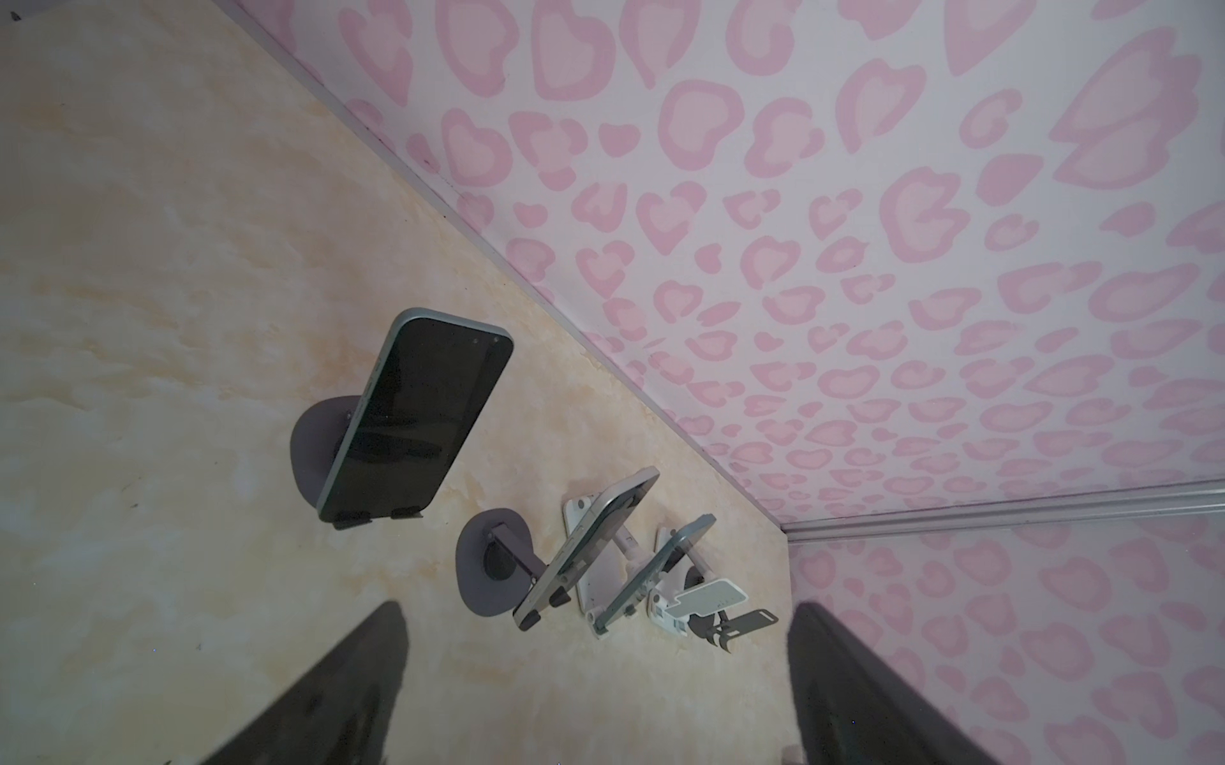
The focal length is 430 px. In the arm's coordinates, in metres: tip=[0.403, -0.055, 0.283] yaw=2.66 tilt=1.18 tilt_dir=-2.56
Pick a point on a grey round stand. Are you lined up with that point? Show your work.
Grey round stand: at (495, 582)
Spot straight below the gripper: (253, 619)
Offset right in the image ≈ 0.170 m
Offset up in the image ≈ 0.025 m
Image right, in the arm's axes = (cos(yaw), sin(yaw)) = (cos(2.66), sin(2.66)) = (-0.886, 0.463)
Image up, in the arm's axes = (-sin(yaw), cos(yaw)) = (-0.463, -0.886)
Move = offset right × image right + offset up × image up = 0.170 × (-0.886, 0.463) + 0.025 × (-0.463, -0.886) = (-0.162, 0.057) m
New position = tip + move = (0.403, -0.055) + (-0.162, 0.057) = (0.241, 0.002) m
Distance to move = √((-0.162)² + 0.057²) = 0.172 m
Lined up (within 0.02 m)? 0.172 ≥ 0.02, so no
